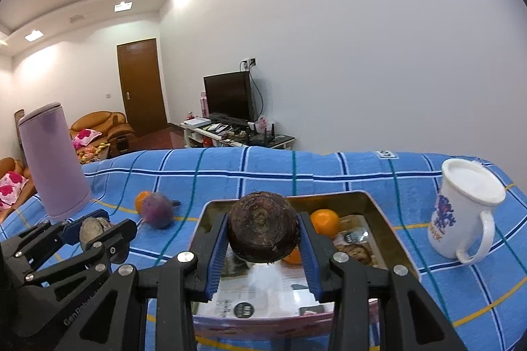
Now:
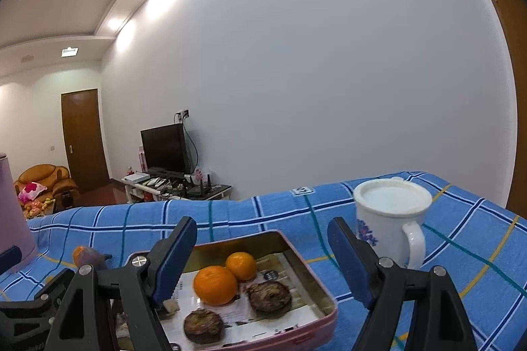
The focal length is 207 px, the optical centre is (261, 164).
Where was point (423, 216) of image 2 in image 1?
[496, 208]
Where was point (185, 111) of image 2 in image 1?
[252, 59]
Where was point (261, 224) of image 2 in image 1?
[346, 183]
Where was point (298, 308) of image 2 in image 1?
hidden
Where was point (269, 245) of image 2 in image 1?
[353, 205]
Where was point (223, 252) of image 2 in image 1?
[307, 207]
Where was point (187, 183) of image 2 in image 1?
[250, 131]
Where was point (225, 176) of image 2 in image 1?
[290, 126]
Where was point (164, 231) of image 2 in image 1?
[242, 178]
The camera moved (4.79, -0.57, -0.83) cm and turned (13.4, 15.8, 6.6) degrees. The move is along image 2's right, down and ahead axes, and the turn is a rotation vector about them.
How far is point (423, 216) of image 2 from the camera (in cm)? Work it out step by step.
Same point in image 1: (496, 208)
Lens distortion: too large to triangulate
Depth by eye ≈ 16.3 cm
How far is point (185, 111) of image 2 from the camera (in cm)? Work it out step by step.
Same point in image 1: (252, 59)
Lens distortion: too large to triangulate
Depth by eye ≈ 173.5 cm
